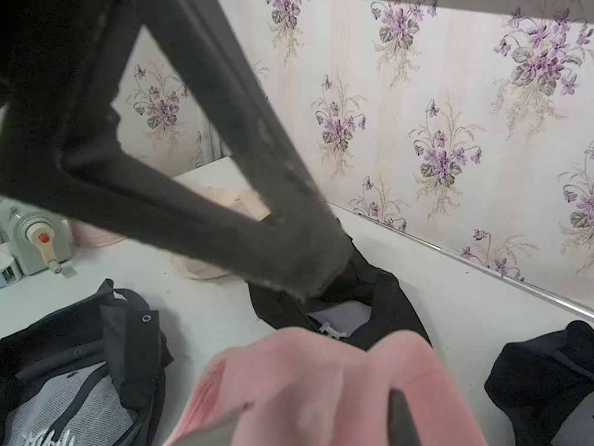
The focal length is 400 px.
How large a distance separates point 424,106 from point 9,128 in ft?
1.908

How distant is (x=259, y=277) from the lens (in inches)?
3.47

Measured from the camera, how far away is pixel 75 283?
60.9 cm

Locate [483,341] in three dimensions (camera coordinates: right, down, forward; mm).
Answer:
(230, 135, 469)

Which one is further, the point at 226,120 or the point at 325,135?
the point at 325,135

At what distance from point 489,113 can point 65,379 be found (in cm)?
57.9

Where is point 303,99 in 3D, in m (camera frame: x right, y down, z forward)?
(0.017, -0.222, 0.757)

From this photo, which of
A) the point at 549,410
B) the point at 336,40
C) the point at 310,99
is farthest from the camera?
the point at 310,99

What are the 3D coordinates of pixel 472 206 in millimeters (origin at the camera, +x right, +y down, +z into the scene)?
(280, -24, 592)

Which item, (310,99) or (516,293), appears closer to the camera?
(516,293)

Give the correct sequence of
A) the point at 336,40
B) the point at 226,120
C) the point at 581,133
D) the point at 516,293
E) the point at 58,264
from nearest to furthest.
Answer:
the point at 226,120
the point at 581,133
the point at 516,293
the point at 58,264
the point at 336,40

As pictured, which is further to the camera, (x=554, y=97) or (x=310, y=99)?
(x=310, y=99)

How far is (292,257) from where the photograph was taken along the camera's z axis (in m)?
0.083

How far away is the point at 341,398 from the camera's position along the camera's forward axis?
84 mm

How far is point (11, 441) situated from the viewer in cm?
42.7

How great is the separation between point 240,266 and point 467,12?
54.7 centimetres

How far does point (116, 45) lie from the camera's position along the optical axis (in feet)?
0.266

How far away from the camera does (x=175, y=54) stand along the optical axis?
0.244 feet

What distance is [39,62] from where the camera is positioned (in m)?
0.084

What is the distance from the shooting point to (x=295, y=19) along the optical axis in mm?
697

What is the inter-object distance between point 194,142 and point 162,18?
895 millimetres

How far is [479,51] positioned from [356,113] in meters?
0.236

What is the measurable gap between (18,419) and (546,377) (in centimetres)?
50.8
